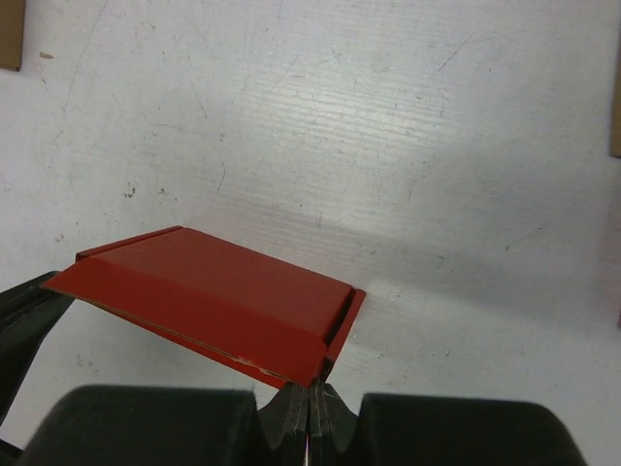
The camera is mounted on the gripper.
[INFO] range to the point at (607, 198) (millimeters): 176
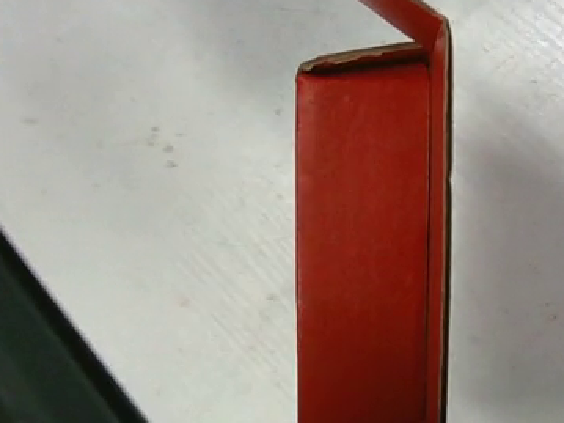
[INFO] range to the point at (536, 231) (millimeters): 211
